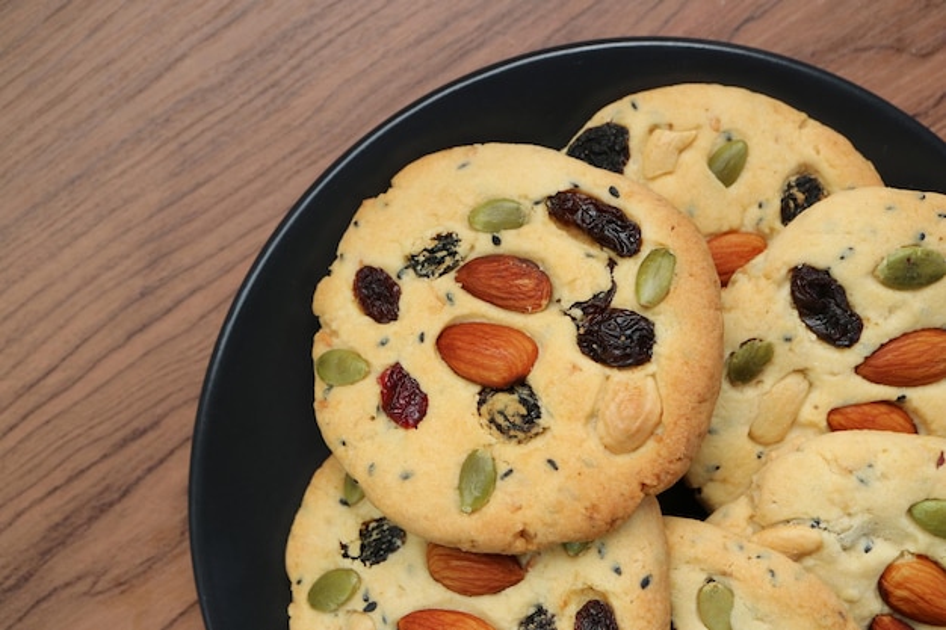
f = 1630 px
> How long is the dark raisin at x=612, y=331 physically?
2cm
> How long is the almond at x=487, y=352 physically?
2cm
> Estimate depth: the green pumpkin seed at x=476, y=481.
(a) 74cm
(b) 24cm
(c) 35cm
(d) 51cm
c
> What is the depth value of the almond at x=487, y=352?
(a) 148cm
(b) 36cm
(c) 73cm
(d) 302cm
b
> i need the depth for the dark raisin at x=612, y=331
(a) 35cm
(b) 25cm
a
